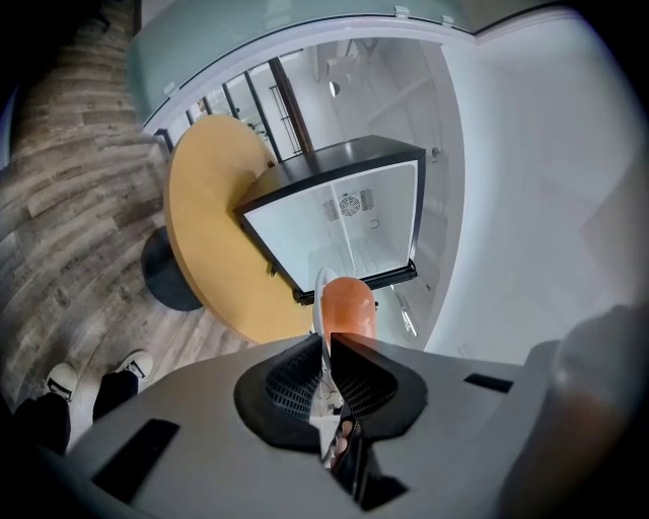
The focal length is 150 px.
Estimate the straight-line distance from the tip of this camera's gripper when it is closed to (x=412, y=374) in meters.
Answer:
0.07

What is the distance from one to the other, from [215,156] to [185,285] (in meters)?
0.84

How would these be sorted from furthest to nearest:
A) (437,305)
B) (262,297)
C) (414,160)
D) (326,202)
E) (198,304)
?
(437,305), (198,304), (326,202), (262,297), (414,160)

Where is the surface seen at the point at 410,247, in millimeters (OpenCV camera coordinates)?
(280, -38, 473)

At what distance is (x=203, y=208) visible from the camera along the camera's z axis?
0.26 m

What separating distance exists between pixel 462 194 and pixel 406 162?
131.1cm

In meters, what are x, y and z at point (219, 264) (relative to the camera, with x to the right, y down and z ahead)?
(-0.221, 0.010, 0.280)

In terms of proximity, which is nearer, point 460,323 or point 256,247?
point 256,247

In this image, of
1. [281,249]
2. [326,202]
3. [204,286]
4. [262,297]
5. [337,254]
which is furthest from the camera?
[337,254]

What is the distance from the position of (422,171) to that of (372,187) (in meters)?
0.25

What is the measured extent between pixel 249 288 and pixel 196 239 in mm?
174

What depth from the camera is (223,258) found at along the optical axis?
294mm

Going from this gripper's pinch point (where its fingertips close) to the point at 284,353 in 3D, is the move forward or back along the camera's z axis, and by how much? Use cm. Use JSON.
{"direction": "back", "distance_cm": 3.3}

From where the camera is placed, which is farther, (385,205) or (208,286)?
(385,205)

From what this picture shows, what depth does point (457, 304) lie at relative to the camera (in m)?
1.78

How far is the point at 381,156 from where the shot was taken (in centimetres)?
27.1

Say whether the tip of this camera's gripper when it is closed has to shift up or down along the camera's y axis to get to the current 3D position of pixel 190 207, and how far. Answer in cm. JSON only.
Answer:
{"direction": "up", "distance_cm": 15.2}

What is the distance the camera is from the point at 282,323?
1.511 feet

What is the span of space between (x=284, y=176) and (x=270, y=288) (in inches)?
12.77

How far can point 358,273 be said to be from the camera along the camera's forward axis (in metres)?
0.58

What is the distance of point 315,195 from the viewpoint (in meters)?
0.53

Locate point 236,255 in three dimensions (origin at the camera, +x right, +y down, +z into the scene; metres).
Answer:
(-0.216, -0.008, 0.339)

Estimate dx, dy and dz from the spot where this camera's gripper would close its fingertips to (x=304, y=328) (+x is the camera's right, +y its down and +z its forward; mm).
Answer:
(-99, 241, 498)

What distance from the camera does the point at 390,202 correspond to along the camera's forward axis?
18.97 inches

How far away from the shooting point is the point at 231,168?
0.37m

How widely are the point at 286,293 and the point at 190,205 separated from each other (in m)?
0.41

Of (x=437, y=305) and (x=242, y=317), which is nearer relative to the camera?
(x=242, y=317)
